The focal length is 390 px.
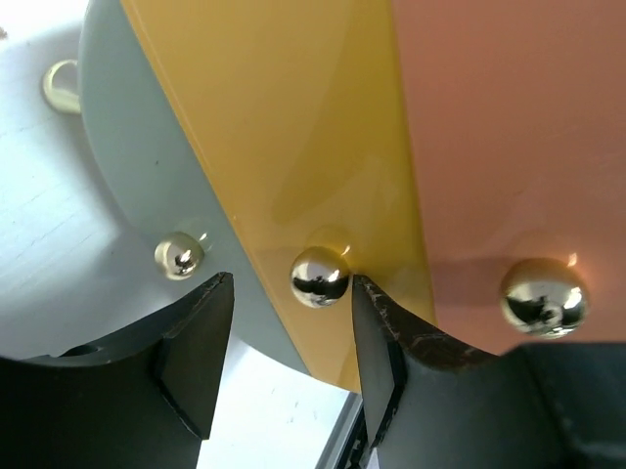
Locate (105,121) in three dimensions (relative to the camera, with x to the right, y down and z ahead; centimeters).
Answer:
(-8.1, -4.7, 15.5)

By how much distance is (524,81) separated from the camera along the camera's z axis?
0.297 ft

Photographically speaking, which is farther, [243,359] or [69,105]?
[243,359]

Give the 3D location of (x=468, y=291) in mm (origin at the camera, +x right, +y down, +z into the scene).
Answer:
(56, 18, 131)

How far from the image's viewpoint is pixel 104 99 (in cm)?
14.7

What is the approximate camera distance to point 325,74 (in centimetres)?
10.9

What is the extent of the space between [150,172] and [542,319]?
0.152 metres

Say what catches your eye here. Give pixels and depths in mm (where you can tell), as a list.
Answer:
- pale grey-green drawer (147, 176): 164 mm
- brass ring (61, 86)
- salmon-orange drawer (509, 137): 99 mm
- yellow-orange drawer (293, 137): 124 mm

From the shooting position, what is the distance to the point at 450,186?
4.43 inches

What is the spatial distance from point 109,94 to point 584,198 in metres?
0.161

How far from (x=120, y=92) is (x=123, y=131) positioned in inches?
0.66

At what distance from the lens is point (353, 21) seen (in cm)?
9.8

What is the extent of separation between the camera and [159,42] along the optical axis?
0.122m

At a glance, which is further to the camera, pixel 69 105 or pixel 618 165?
pixel 69 105

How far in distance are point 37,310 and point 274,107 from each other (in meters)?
0.157

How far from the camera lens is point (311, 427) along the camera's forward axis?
437 millimetres

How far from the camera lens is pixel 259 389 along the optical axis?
347mm
